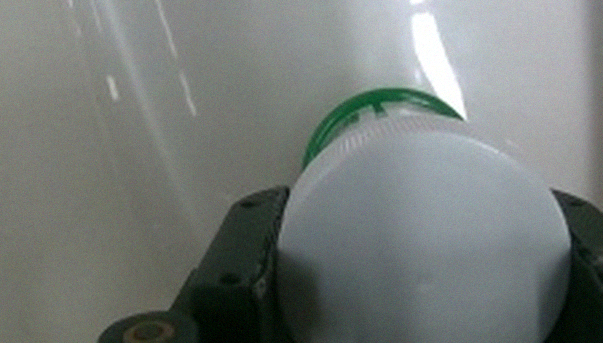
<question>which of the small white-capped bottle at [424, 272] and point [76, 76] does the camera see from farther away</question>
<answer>point [76, 76]</answer>
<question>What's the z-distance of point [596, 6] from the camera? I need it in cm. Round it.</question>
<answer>15cm</answer>
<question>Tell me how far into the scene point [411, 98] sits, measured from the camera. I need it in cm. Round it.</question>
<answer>15cm</answer>
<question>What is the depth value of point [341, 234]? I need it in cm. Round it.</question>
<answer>8cm</answer>
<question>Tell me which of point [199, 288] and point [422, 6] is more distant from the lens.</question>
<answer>point [422, 6]</answer>
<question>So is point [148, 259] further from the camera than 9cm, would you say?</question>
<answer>yep</answer>
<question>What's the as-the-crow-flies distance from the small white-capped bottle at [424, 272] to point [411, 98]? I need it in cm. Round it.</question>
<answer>8cm</answer>
